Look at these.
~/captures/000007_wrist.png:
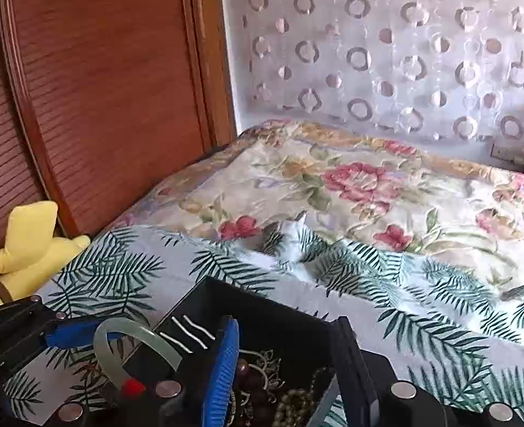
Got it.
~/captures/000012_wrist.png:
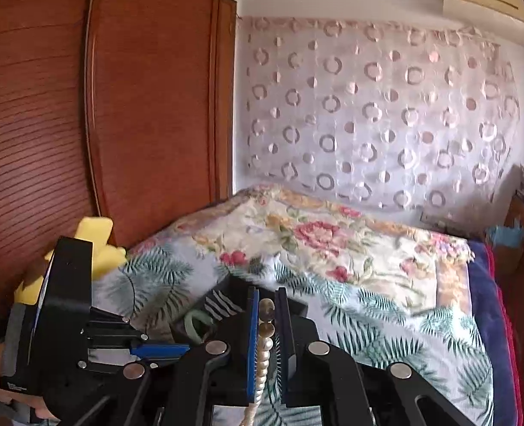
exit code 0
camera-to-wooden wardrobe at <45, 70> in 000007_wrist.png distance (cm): 69.0
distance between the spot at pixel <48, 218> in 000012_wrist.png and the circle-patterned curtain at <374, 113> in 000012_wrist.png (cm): 207.2
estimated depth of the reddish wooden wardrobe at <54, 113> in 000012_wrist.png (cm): 64.5
